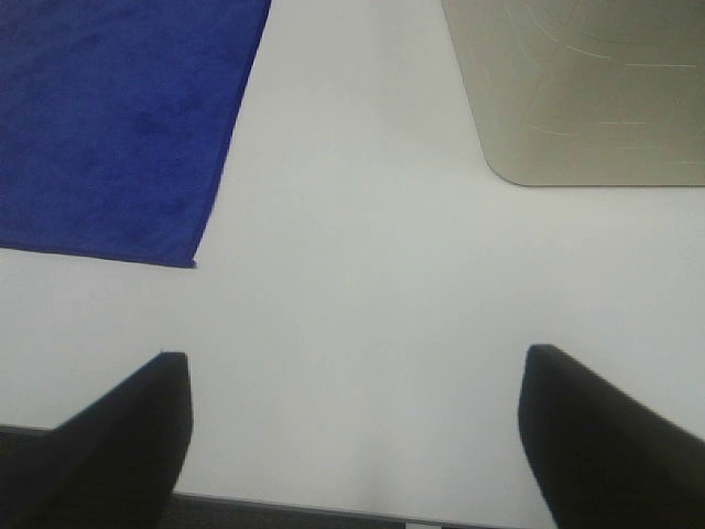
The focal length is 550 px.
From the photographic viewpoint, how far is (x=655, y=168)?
41.3 cm

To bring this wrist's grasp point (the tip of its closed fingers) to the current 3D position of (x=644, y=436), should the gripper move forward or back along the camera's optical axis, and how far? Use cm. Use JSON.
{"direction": "back", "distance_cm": 4.0}

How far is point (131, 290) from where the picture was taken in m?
0.35

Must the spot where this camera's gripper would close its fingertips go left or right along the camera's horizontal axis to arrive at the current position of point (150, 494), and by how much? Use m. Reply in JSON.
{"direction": "left", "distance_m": 0.036}

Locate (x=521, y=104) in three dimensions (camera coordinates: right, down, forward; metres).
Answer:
(0.110, -0.092, 0.362)

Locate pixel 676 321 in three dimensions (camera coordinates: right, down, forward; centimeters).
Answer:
(21.9, 5.1, 37.5)

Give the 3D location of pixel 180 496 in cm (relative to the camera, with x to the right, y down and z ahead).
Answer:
(-9.1, 13.2, 29.3)

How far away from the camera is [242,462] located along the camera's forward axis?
0.997 feet

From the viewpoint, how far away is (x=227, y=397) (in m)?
0.32

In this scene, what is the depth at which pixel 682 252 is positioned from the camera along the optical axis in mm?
408

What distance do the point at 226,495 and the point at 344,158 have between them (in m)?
0.25

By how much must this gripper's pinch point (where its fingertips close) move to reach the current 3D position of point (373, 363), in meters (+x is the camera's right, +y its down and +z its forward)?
(0.013, 0.041, 0.220)

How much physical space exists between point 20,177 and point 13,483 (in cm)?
38.0

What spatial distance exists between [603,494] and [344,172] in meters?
0.35

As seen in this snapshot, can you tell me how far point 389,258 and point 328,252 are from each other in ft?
0.14

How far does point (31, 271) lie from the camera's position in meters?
0.36

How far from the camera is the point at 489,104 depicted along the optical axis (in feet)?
1.36

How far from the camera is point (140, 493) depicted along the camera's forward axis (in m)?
0.09

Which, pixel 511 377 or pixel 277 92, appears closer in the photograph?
pixel 511 377

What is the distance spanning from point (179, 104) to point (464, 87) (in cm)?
24.3

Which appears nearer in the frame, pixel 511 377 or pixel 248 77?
pixel 511 377

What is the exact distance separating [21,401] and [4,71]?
0.915ft

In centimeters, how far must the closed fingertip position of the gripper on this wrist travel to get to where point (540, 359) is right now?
3.9

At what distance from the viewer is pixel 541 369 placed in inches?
4.29
